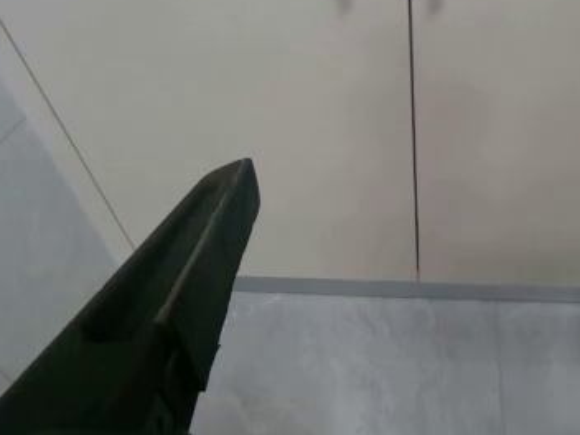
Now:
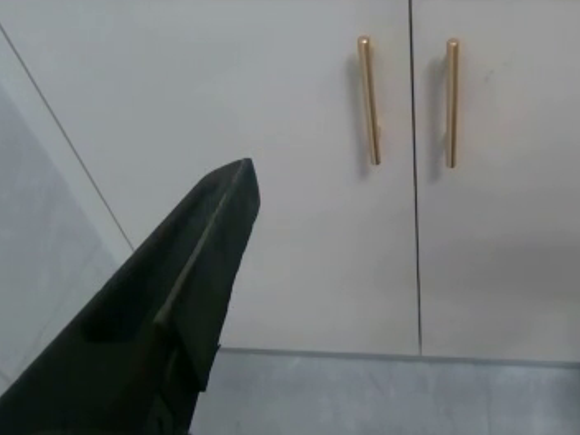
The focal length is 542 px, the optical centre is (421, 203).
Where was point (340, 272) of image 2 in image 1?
[319, 160]
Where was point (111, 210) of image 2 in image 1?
[33, 68]
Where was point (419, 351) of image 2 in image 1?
[416, 277]
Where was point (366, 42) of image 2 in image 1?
out of view
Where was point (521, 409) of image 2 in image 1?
[536, 349]
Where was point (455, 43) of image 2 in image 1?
out of view
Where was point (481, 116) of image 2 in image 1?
out of view
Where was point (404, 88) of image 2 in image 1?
out of view
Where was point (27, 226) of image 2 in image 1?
out of view
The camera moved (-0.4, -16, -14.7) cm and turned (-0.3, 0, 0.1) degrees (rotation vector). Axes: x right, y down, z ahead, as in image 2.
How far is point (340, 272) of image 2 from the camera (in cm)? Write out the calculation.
Match in image 1: (319, 160)
Lens distortion: small
With the camera's turn undone = (319, 160) rotated by (0.3, 0, -0.1) degrees = (319, 157)
Parallax in y = 157 - 272 = -115 px
Pixels from centre = 157 - 203 = -46 px
Depth = (focal length · move down - pixels from centre · move ahead) / parallax = (542 · (-16) - (-46) · (-14.7)) / (-115) = (-8672 - 676.2) / (-115) = -9348.2 / (-115) = 81.3 cm
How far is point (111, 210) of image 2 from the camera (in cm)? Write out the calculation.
Match in image 1: (33, 68)
Lens distortion: too large to triangulate
Depth by eye ≈ 73.1 cm
